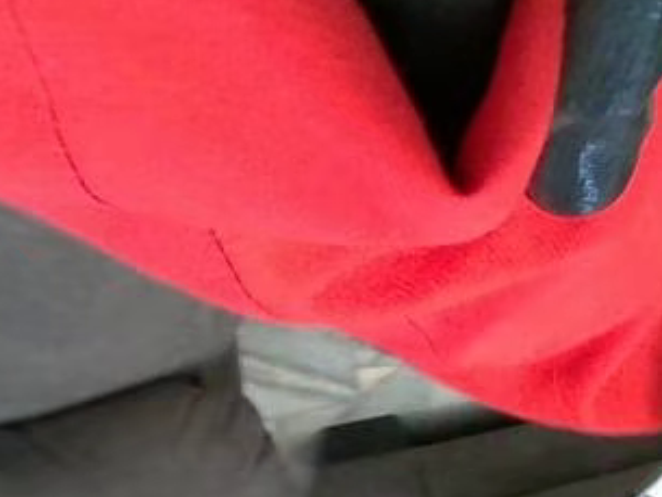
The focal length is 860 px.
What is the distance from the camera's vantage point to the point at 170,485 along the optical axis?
61.4 centimetres

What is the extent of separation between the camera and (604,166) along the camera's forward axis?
7.4 centimetres

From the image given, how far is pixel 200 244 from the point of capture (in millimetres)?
101

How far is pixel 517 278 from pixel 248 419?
55.4 centimetres

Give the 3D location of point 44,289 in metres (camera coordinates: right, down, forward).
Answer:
(-0.167, 0.024, 0.543)

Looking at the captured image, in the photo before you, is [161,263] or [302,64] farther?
[161,263]

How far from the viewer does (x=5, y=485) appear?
61.1cm

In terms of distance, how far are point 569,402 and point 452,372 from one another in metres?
0.05

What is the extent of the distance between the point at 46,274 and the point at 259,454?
0.667ft

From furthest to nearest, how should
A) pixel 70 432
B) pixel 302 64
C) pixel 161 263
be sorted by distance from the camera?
pixel 70 432
pixel 161 263
pixel 302 64

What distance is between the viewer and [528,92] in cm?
6.2

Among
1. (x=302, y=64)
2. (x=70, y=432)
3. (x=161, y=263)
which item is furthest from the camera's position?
(x=70, y=432)

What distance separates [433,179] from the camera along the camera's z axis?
0.217ft

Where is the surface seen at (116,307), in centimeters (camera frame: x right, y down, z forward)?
(-13.4, 3.7, 57.6)

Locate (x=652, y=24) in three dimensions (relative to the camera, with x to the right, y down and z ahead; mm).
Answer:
(23, -16, 60)

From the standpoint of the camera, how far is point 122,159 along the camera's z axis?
0.247ft

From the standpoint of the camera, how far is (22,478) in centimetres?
61.3

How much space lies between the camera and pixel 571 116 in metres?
0.07

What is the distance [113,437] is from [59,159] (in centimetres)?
57.6

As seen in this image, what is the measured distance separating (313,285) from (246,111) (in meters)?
0.04
